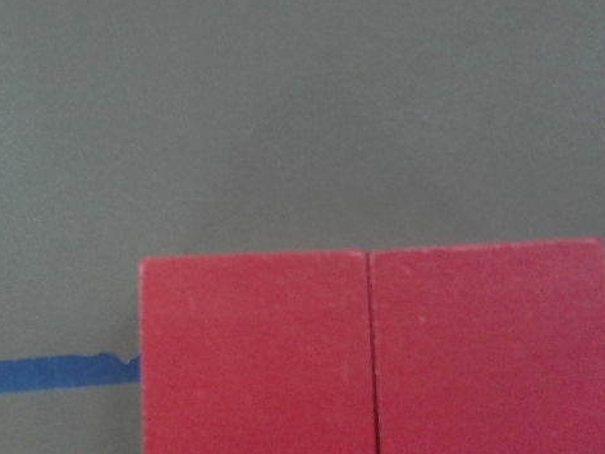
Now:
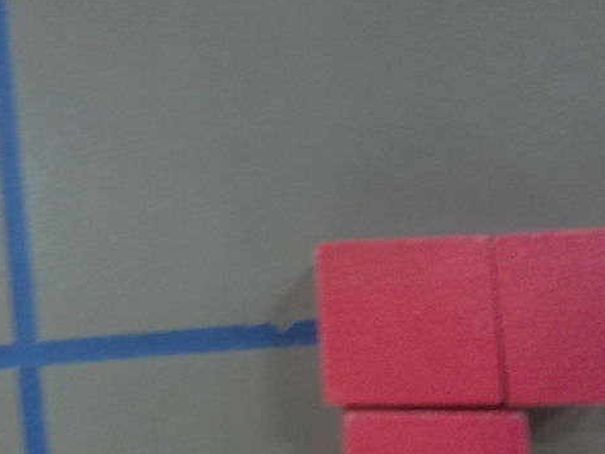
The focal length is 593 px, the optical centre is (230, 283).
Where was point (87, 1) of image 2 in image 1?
out of view
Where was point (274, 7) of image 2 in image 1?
out of view
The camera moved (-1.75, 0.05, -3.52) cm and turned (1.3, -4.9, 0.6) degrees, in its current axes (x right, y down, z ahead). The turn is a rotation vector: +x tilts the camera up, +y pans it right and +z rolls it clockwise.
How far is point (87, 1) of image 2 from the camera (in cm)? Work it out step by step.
Match in image 1: out of view, so can't triangulate
Depth by eye ≈ 22.9 cm
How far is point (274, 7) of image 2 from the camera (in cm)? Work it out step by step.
Match in image 1: out of view, so can't triangulate
Depth by eye ≈ 22.3 cm
